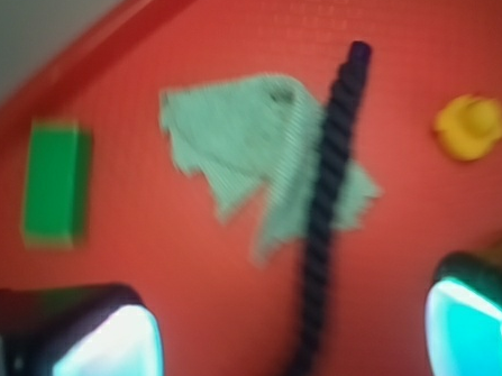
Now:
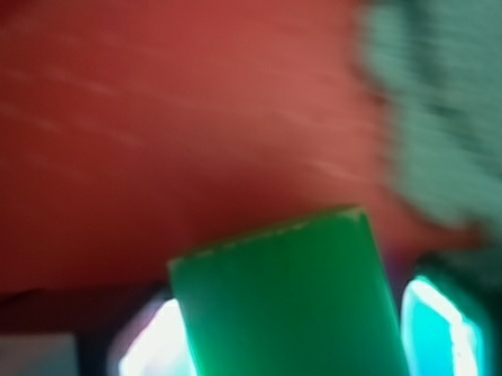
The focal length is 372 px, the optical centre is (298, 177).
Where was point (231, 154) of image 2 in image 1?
[119, 157]
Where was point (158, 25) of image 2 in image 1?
[96, 118]
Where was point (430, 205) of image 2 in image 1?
[183, 169]
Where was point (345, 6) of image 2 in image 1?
[153, 106]
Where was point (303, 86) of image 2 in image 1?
[141, 134]
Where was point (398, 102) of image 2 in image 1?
[169, 136]
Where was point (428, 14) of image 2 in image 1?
[174, 107]
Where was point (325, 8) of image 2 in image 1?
[146, 108]
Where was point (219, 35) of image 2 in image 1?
[114, 120]
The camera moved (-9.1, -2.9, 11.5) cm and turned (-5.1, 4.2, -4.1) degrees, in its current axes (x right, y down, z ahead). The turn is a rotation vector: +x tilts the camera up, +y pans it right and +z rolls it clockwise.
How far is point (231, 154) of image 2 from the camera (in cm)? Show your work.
Match in image 1: (119, 157)
Lens distortion: small
With the camera's turn undone = (119, 157) rotated by (5.1, -4.2, 4.1) degrees = (85, 108)
Disparity in x = 85 − 231 = -146 px
Pixels from centre = 85 − 298 = -213 px
Depth = (focal length × move right − pixels from centre × move ahead) / disparity = (372 × (-9.1) − (-213) × 11.5) / (-146) = (-3385.2 − (-2449.5)) / (-146) = -935.7 / (-146) = 6.4 cm
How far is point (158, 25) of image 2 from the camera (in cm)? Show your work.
Match in image 1: (96, 118)
Lens distortion: too large to triangulate
Depth by eye ≈ 5.9 cm
